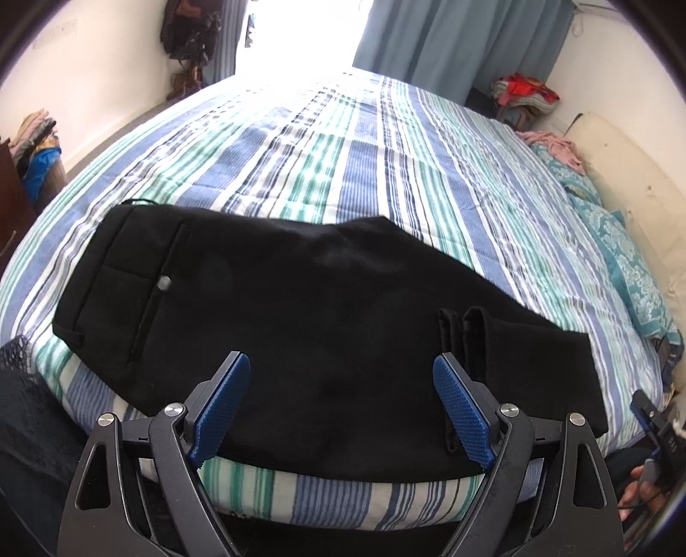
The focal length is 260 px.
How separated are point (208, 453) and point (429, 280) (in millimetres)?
243

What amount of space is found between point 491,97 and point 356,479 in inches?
104.73

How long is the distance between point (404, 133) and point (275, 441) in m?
0.69

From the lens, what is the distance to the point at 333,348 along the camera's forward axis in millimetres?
193

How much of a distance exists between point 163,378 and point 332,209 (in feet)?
0.86

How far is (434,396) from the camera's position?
0.19 meters

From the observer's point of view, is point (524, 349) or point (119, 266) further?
point (524, 349)

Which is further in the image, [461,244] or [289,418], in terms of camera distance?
[461,244]

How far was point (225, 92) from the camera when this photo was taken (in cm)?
55.8

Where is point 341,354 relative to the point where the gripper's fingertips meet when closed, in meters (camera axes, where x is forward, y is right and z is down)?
(0.062, 0.001, 0.018)

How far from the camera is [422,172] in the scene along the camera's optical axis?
1.502ft

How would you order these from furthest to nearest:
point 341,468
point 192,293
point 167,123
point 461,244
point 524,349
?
point 167,123
point 461,244
point 524,349
point 192,293
point 341,468

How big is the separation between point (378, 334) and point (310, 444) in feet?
0.33

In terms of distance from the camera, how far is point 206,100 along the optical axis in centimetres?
50.5

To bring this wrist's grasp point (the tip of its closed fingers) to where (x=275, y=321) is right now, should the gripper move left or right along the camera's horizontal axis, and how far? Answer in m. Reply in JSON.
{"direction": "left", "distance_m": 0.047}

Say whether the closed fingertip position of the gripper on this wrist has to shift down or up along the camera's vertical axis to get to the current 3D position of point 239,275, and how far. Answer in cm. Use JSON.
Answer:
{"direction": "up", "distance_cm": 4.1}

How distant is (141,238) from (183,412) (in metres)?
0.18

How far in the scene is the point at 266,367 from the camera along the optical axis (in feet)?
0.57

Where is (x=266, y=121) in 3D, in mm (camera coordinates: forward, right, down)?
(457, -151, -334)

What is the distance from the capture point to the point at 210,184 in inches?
12.20

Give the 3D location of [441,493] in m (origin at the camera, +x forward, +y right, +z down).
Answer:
(0.147, 0.079, 0.164)

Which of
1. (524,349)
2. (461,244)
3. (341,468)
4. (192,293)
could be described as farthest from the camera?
(461,244)

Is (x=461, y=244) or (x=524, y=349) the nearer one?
(x=524, y=349)

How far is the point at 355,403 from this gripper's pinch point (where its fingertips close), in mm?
67

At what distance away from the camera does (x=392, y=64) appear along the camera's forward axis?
1640 millimetres

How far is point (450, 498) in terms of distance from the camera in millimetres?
147

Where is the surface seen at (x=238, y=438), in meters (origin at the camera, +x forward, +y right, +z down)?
(0.141, -0.066, 0.101)
